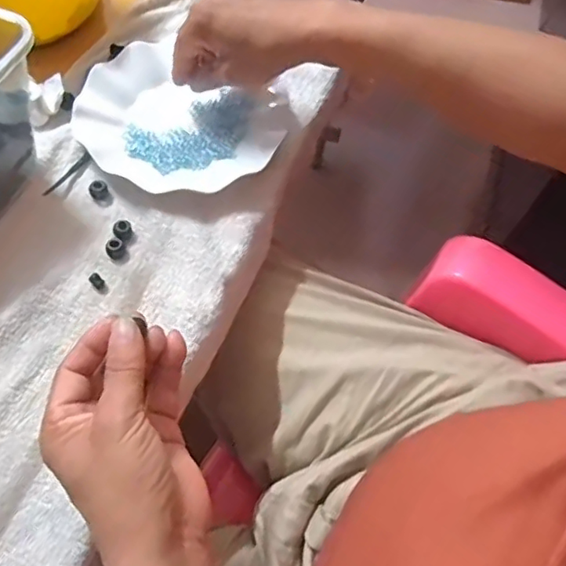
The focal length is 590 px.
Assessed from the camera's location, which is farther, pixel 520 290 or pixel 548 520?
pixel 520 290

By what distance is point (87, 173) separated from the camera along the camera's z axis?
19.14 inches

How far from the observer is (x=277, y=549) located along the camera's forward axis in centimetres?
43.0

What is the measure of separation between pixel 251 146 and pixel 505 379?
0.877 ft

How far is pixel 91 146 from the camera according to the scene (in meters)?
0.474

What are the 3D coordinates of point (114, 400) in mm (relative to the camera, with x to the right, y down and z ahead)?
(-90, 62, 313)

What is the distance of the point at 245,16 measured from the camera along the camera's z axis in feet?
1.419

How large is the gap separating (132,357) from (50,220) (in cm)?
18.7

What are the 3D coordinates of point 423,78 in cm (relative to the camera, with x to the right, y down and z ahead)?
(10.1, -15.0, 43.7)

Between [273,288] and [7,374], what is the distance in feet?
0.796

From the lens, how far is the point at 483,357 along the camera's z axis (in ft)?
1.631

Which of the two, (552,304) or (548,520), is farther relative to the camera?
(552,304)

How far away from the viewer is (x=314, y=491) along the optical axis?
441 mm

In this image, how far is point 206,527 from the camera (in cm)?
32.8

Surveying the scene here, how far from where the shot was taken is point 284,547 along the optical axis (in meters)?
0.430

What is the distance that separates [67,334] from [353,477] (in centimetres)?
22.8

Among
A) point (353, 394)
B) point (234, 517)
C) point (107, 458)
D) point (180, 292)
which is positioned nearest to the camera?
point (107, 458)

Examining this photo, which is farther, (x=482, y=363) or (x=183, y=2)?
(x=183, y=2)

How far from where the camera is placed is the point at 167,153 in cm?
49.8

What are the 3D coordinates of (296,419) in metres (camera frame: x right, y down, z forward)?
(0.008, 0.108, 0.497)

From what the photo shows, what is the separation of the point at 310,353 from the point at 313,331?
0.018 metres

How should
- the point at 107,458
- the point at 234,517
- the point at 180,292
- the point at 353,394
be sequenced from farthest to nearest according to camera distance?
the point at 234,517
the point at 353,394
the point at 180,292
the point at 107,458

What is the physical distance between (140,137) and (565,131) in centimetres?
32.4
